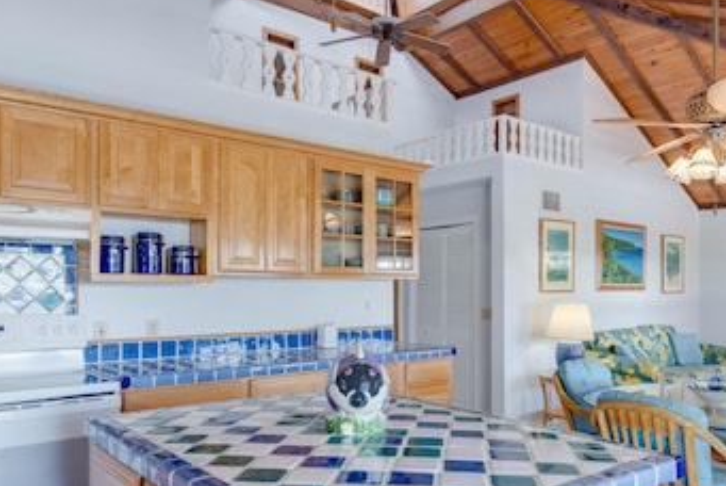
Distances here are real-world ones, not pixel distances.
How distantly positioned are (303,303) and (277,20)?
424cm

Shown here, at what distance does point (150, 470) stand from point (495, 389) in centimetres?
478

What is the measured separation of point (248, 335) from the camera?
3.98 meters

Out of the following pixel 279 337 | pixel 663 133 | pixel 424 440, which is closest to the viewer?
pixel 424 440

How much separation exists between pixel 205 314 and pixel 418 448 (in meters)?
2.59

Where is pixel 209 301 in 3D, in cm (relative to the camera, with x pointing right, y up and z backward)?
(-96, -39, -386)

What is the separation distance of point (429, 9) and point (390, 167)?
4.00m

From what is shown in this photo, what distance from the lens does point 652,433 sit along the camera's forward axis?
247 cm

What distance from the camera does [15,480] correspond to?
2480 mm

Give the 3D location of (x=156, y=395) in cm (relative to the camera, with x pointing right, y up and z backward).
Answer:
(-100, -75, -295)

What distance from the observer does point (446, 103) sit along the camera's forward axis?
345 inches

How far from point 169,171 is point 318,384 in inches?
57.4

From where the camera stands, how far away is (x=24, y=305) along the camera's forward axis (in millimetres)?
3197

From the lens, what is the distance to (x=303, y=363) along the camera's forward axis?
137 inches

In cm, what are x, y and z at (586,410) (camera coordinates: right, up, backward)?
(125, -93, -321)

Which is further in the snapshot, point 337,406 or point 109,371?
point 109,371

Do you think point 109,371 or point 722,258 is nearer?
point 109,371

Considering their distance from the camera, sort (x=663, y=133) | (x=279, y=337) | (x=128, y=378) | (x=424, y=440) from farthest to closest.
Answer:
(x=663, y=133) → (x=279, y=337) → (x=128, y=378) → (x=424, y=440)

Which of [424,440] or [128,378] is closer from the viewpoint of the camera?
[424,440]

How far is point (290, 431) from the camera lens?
5.58 ft

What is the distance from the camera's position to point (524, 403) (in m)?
5.80

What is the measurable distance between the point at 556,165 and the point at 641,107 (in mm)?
1809

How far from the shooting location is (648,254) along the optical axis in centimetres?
754
